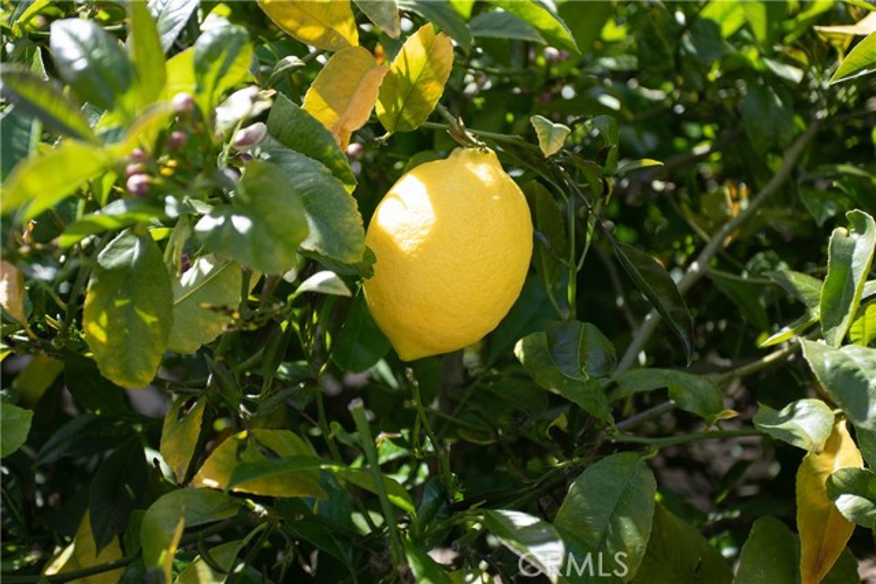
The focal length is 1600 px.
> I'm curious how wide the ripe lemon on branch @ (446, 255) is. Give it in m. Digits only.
0.068
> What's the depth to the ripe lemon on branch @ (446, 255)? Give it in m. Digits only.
0.655
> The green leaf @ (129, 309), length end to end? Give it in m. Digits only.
0.058
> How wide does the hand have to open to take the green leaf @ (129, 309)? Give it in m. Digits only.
0.032
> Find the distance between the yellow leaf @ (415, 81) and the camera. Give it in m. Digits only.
0.674
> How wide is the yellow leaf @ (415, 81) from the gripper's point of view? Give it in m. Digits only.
0.024
